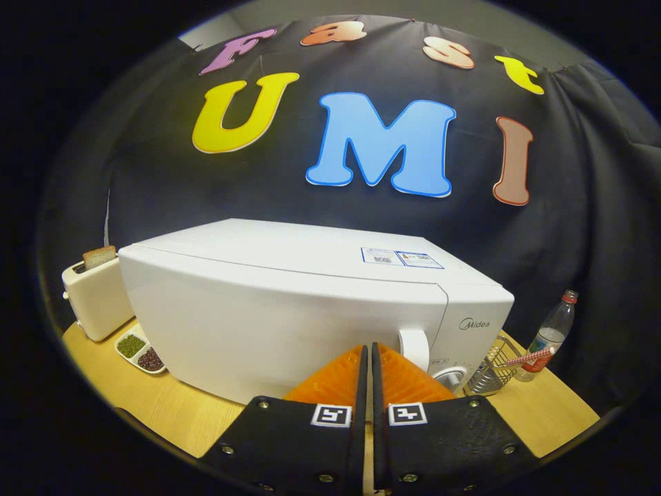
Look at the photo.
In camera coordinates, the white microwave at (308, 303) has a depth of 0.15 m.
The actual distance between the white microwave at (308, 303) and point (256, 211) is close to 0.44 m.
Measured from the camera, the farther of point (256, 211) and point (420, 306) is point (256, 211).
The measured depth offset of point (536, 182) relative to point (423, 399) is 0.33 m.
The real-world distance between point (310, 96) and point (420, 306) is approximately 0.60 m.
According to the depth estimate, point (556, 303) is 0.40 m from the camera.
